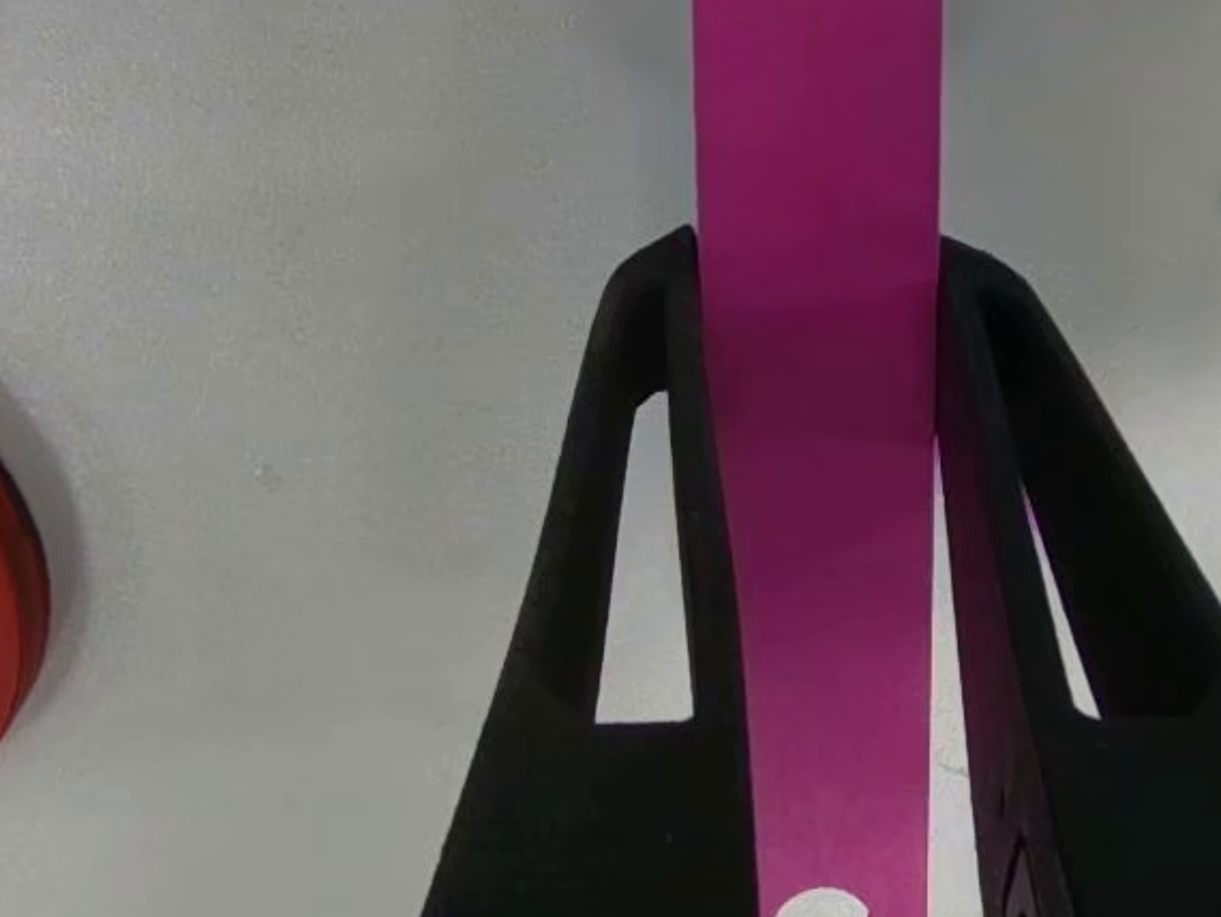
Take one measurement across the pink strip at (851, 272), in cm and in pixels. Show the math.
True span ≈ 1.9 cm
Edge pixels: (701, 272), (937, 272)
Apparent span = 937 - 701 = 236 px
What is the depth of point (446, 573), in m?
0.159
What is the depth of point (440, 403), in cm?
15.0
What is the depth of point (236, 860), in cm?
17.7
